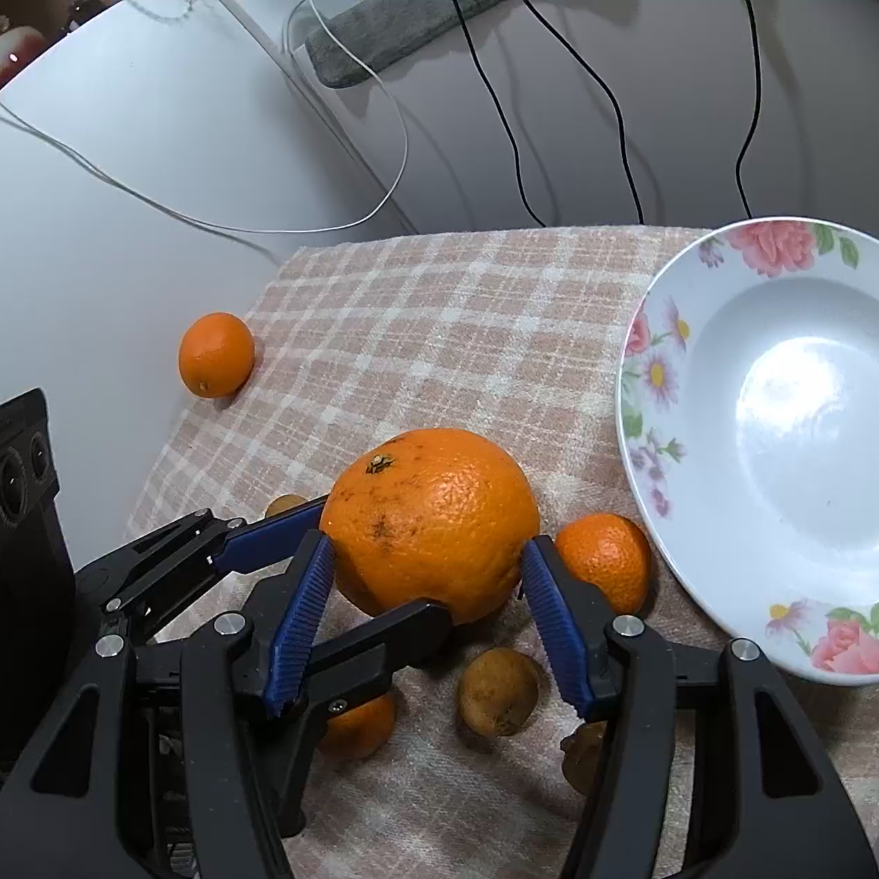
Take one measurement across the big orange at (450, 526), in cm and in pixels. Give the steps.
Physical size ~ 6.4 cm
Edge pixels: (322, 511), (534, 536)
Size in the image = sqrt((534 - 322)**2 + (536 - 511)**2) = 213 px
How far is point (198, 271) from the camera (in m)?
0.35
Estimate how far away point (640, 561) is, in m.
0.10
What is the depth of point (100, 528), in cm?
31.6
